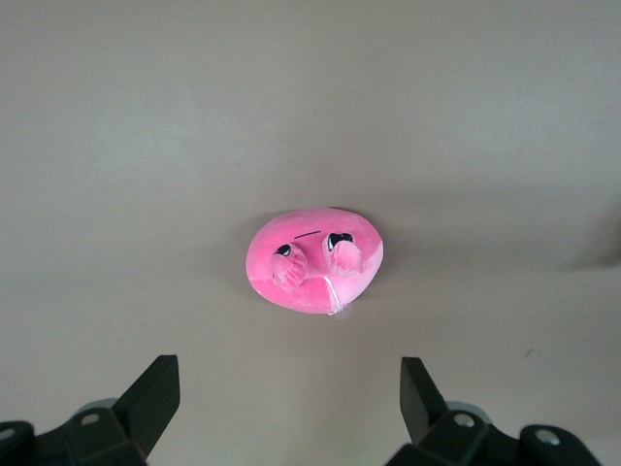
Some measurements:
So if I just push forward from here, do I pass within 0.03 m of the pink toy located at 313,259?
yes
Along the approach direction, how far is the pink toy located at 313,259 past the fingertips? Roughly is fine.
about 29 cm
